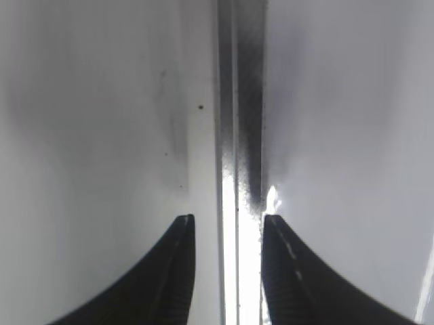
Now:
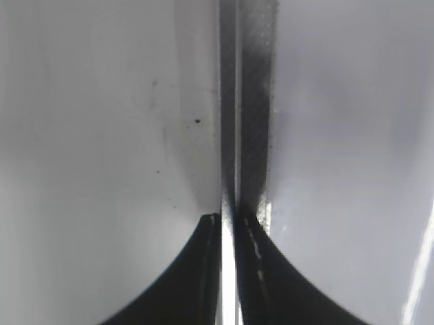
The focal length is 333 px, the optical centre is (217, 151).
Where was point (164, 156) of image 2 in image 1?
[172, 138]
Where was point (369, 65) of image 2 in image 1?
[349, 56]
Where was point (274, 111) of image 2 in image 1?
[268, 97]
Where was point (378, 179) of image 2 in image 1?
[361, 158]
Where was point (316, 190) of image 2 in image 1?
[306, 169]
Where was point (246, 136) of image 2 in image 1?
[243, 120]
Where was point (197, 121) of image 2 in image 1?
[200, 107]
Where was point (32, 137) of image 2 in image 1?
[59, 121]
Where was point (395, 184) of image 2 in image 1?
[376, 163]
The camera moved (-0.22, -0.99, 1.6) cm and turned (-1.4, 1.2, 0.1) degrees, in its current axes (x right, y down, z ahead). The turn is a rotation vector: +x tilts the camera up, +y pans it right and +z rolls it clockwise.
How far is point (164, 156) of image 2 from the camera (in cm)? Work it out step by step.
In image 1: (172, 138)
Lens distortion: small
Corrected for the turn = (172, 138) rotated by (1.4, -1.2, -0.1) degrees = (165, 130)
Disparity in y = 130 - 156 = -26 px
Pixels from centre = 130 - 151 = -21 px
Depth = (focal length * move down - pixels from centre * move ahead) / disparity = (333 * (-0.99) - (-21) * 1.6) / (-26) = (-329.67 - (-33.6)) / (-26) = -296.07 / (-26) = 11.4 cm
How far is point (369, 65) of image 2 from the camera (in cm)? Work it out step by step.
In image 1: (349, 56)
Lens distortion: small
Corrected for the turn = (349, 56) rotated by (1.4, -1.2, -0.1) degrees = (342, 48)
Disparity in x = 342 - 369 = -27 px
Pixels from centre = 342 - 217 = 125 px
Depth = (focal length * move right - pixels from centre * move ahead) / disparity = (333 * (-0.22) - 125 * 1.6) / (-27) = (-73.26 - 200) / (-27) = -273.26 / (-27) = 10.1 cm
